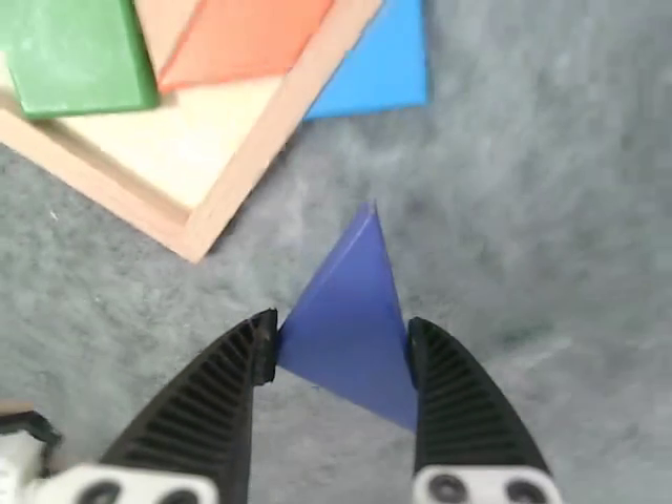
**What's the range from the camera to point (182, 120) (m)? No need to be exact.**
The estimated depth of point (182, 120) from the camera is 0.14m.

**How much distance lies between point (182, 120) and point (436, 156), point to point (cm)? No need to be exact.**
From point (182, 120) to point (436, 156) it is 8cm.

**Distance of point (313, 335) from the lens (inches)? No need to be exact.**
Point (313, 335) appears at a camera distance of 5in.

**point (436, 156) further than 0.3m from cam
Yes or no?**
no

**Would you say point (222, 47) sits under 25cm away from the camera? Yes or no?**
yes

